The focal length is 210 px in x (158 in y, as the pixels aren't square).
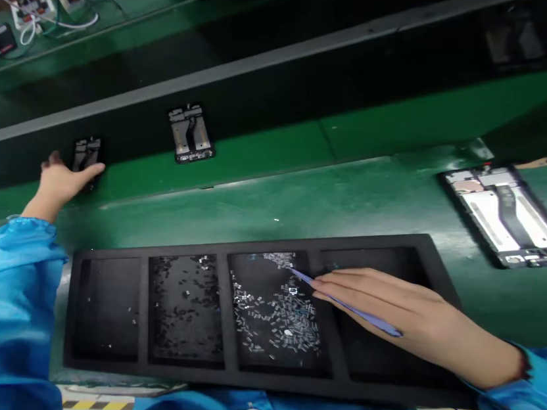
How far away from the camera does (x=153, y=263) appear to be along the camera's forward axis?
0.279 meters

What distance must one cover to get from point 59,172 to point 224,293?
1.250ft

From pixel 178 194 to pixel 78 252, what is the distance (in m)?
0.213

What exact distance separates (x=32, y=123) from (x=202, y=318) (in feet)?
2.178

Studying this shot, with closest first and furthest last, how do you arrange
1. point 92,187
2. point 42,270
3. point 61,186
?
point 42,270, point 61,186, point 92,187

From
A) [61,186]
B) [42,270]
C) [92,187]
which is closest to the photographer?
[42,270]

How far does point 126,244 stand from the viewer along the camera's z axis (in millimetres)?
291

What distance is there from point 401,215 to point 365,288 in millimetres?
179

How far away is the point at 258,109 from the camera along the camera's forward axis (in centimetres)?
42.0

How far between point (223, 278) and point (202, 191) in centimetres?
18.6

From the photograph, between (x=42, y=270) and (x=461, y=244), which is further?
(x=461, y=244)

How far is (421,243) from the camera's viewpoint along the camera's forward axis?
32.3 centimetres

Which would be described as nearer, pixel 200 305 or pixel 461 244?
pixel 200 305

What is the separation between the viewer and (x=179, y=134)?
0.388 m

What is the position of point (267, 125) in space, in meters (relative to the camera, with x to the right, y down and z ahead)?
(-0.016, -0.184, 0.412)

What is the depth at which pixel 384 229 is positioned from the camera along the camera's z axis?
1.162 feet

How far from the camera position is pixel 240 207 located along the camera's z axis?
1.114ft

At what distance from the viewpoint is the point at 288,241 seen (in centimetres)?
29.9

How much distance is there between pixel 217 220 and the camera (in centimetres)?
32.7

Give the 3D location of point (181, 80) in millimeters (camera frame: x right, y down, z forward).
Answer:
(-187, -347, 433)

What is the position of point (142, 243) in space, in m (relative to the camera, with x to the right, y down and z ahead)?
(-0.209, 0.083, 0.295)

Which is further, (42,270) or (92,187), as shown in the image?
(92,187)

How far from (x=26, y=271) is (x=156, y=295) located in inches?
7.04
